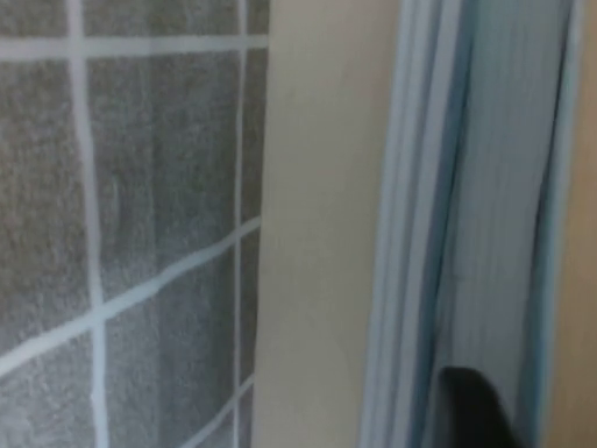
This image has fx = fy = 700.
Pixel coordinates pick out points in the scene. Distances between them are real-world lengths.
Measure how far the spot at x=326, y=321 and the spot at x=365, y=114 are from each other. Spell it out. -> Four centimetres.
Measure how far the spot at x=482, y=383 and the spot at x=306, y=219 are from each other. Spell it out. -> Five centimetres.
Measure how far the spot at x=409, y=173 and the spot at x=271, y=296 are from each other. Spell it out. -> Five centimetres.
